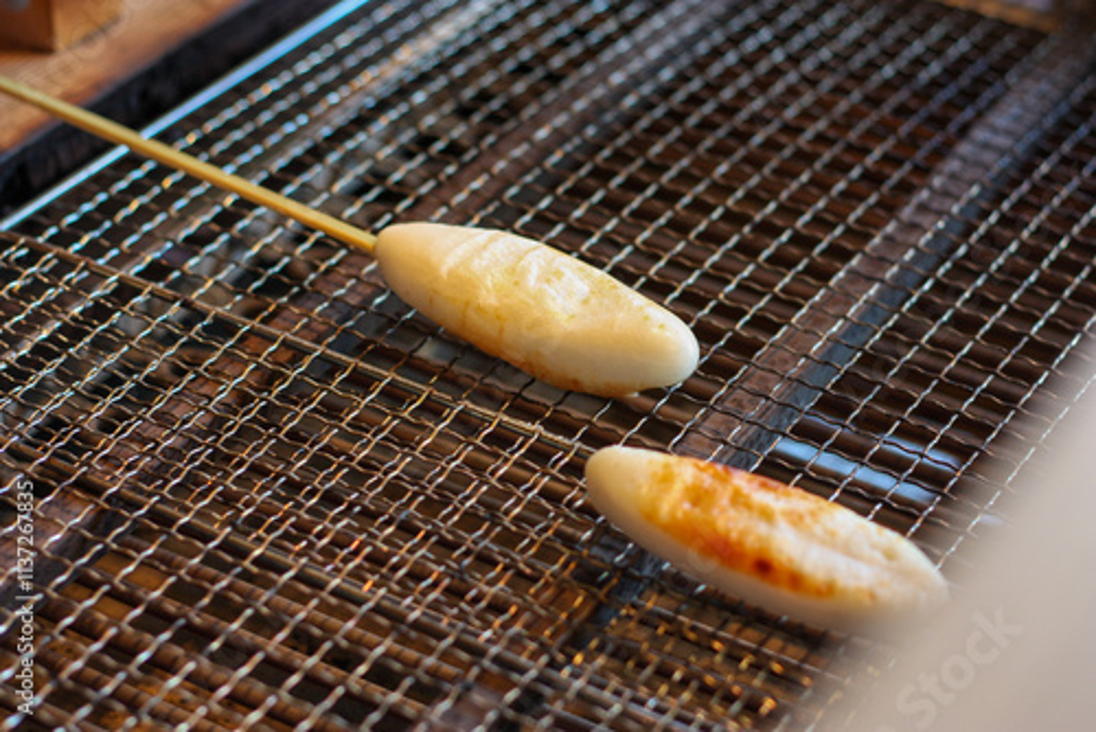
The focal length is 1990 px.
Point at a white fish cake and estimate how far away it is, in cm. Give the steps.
Location: (761, 540)
Edges: (586, 474), (937, 601)
Apparent size = sqrt((937 - 586)^2 + (601 - 474)^2) = 373 px
Real size: about 11.0 cm
Distance from the camera = focal length * real size / apparent size = 1990 * 11.0 / 373 = 58.7 cm
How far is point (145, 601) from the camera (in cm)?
60.1
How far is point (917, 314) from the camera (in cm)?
75.3
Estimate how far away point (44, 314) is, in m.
0.709
